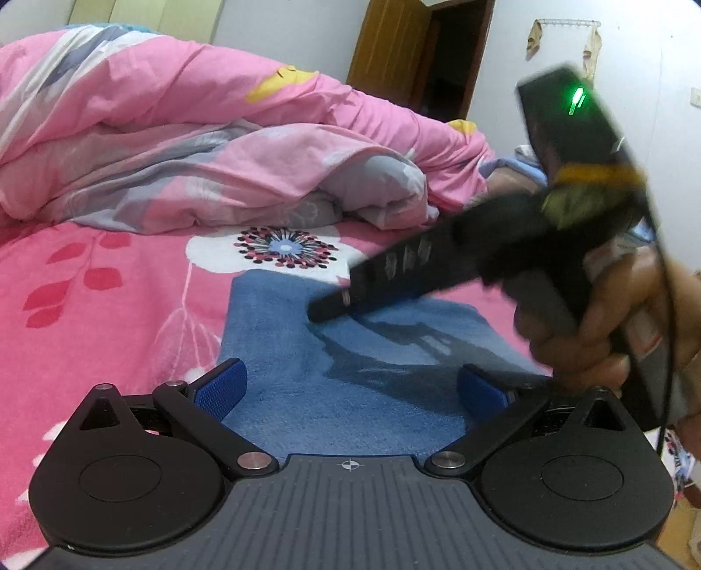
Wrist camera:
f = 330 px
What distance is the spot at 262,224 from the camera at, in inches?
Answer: approx. 17.9 in
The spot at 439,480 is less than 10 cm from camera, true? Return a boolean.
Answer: true
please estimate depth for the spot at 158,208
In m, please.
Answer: approx. 0.355 m
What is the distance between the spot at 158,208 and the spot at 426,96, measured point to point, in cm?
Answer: approx. 248.8 cm
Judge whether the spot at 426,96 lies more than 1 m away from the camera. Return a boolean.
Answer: true
